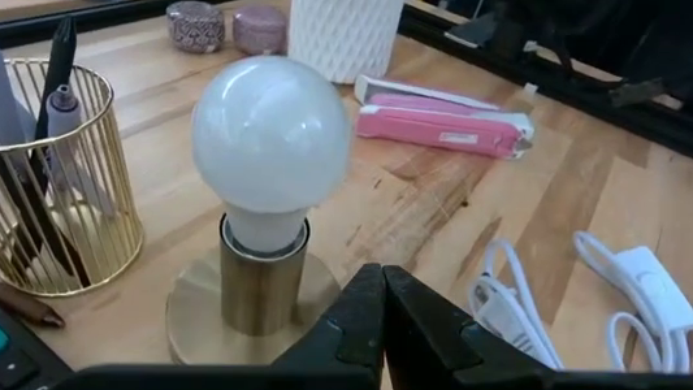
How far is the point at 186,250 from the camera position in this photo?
26.5 centimetres

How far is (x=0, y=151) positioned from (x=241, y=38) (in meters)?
0.35

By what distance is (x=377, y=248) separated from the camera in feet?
0.98

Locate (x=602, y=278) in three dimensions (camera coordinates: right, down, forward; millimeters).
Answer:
(192, 63, 320)

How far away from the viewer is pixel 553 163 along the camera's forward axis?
0.43 metres

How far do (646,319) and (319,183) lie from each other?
0.27 metres

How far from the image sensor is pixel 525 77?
0.56m

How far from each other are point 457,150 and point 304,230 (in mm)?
256

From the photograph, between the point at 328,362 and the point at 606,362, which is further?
the point at 606,362

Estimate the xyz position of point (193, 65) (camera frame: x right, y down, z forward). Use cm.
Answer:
(-16.3, -13.7, 44.4)

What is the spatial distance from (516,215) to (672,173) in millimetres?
238

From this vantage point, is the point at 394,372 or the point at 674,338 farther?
the point at 674,338

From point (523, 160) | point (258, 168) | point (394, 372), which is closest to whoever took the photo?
point (394, 372)

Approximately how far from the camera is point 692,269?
1.142 ft

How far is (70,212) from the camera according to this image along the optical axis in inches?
7.74

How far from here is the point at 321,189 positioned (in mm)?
155

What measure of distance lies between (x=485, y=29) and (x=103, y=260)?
59.4 centimetres

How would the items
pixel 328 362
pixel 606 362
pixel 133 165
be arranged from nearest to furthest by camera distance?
pixel 328 362
pixel 606 362
pixel 133 165

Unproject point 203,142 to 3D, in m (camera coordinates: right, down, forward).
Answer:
(-0.050, -0.018, 0.144)

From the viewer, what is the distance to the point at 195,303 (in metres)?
0.23

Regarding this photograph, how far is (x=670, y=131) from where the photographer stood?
0.51 meters

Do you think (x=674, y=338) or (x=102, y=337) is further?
(x=674, y=338)
